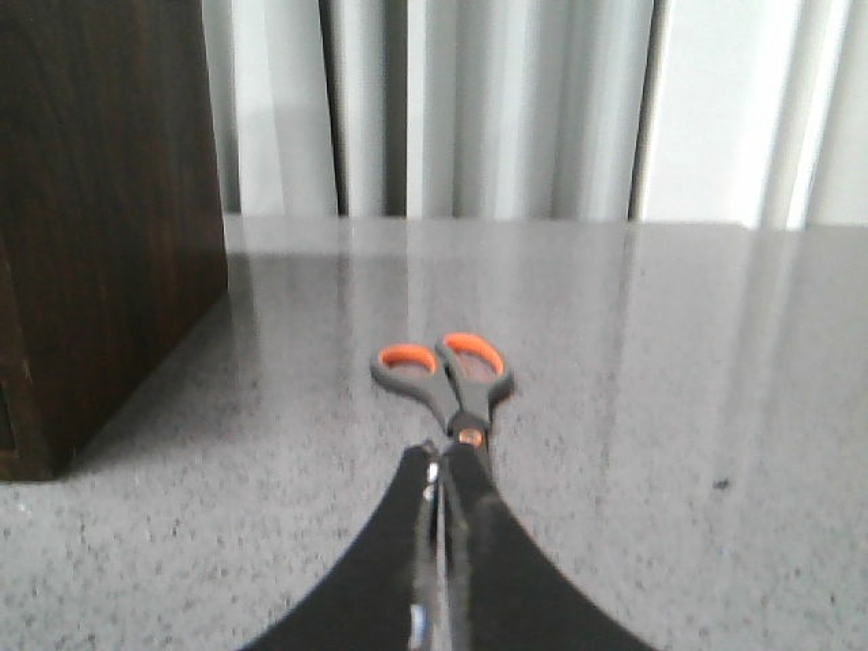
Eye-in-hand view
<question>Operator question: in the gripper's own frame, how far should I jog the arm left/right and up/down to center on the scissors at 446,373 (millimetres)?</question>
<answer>right: 7 millimetres, down: 98 millimetres</answer>
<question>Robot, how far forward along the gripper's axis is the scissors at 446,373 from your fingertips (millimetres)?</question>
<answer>249 millimetres</answer>
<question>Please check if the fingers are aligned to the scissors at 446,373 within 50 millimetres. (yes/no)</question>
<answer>no</answer>
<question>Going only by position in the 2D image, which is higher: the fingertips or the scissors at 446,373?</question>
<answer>the scissors at 446,373</answer>
